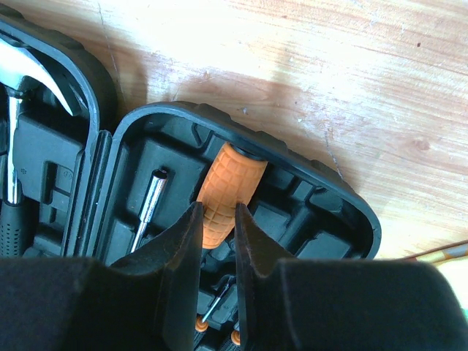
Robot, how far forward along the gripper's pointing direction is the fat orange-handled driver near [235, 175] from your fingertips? 9 mm more.
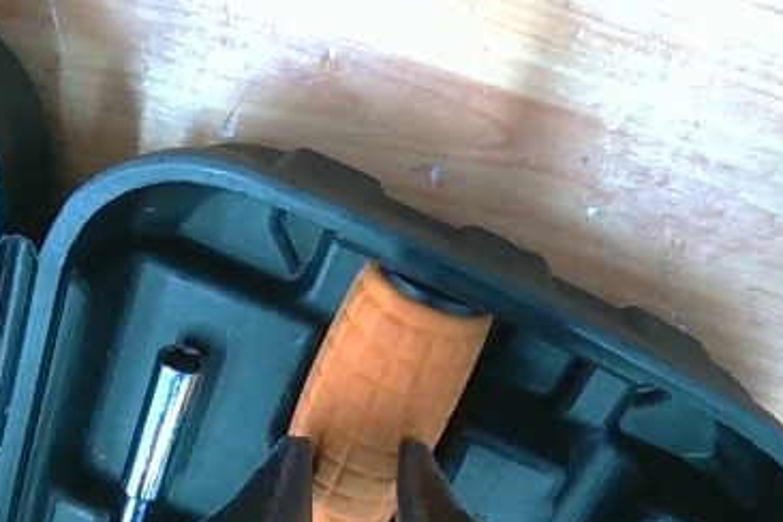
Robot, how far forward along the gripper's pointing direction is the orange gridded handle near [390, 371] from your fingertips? 8 mm more.
